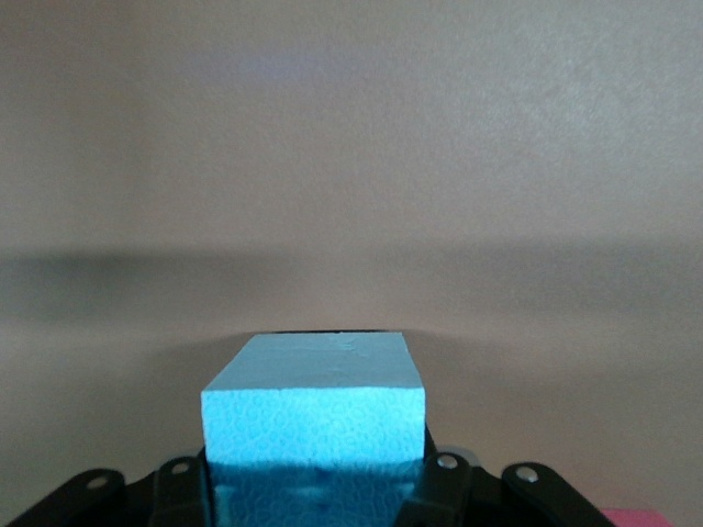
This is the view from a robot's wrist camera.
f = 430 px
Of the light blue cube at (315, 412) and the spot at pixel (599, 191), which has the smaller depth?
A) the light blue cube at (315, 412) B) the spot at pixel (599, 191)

A) the light blue cube at (315, 412)

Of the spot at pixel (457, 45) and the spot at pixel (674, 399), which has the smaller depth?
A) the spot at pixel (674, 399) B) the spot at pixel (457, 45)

B) the spot at pixel (457, 45)

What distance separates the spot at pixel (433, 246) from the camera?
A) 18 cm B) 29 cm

A) 18 cm

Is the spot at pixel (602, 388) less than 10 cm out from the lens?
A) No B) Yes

A) No

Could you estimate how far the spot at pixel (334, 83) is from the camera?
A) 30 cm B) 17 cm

B) 17 cm

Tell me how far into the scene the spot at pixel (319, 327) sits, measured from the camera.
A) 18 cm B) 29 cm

A) 18 cm

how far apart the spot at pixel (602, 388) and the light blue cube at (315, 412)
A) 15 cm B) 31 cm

A) 15 cm

